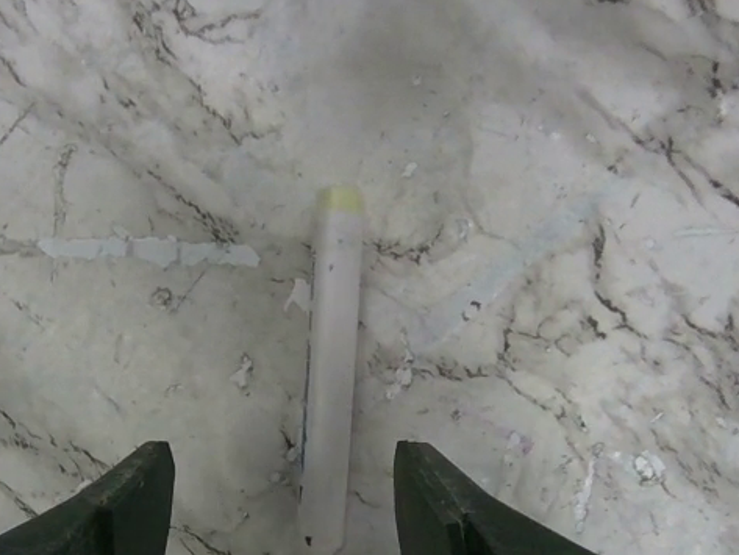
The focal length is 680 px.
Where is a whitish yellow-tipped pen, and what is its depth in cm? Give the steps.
Pixel: (332, 399)
Edge pixels: (304, 402), (354, 405)
Size in pixels = sqrt((354 - 304)^2 + (405 - 402)^2) = 50 px
Physical size: about 1.3 cm
Depth = focal length * physical size / size in pixels = 680 * 1.3 / 50 = 17.7 cm
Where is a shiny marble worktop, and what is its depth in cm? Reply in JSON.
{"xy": [666, 227], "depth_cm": 17.2}
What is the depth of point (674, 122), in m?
0.172
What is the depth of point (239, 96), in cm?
18.3
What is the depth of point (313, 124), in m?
0.181
